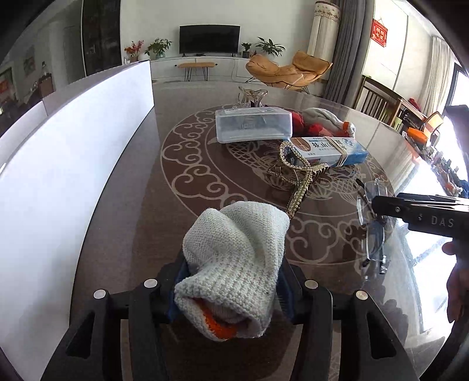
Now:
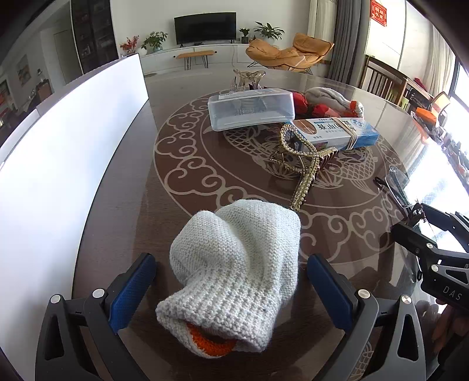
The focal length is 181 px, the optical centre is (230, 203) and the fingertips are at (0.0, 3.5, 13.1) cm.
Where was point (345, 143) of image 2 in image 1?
[335, 160]
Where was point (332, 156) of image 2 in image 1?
[324, 171]
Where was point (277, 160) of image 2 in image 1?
[274, 172]
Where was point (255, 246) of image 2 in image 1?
[255, 238]
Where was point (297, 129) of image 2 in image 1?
[294, 146]
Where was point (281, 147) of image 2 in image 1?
[279, 161]
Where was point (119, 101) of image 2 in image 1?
[128, 106]
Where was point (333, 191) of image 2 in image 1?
[323, 202]
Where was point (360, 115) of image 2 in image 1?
[351, 135]
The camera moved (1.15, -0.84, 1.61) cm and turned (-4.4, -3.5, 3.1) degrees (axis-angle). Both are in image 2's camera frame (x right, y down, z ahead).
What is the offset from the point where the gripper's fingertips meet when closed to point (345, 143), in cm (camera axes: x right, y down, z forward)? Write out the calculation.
In image 1: (335, 160)
Lens distortion: too large to triangulate
Depth ≈ 17.3 cm
Right of the camera ≈ 13.5 cm
Down from the camera ≈ -7.1 cm
From the fingertips = (right, down, depth) - fingertips = (13.5, -7.1, 17.3) - (0.0, 3.5, 13.1) = (13.5, -10.6, 4.2) cm
If I closed now, would that point be between the fingertips? no
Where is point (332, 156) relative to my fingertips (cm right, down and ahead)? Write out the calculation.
In image 1: (324, 171)
Lens distortion: too large to triangulate
Depth ≈ 15.9 cm
Right of the camera ≈ 10.5 cm
Down from the camera ≈ -4.9 cm
From the fingertips = (right, down, depth) - fingertips = (10.5, -4.9, 15.9) - (0.0, 3.5, 13.1) = (10.5, -8.4, 2.8) cm
If I closed now, would that point be between the fingertips? no
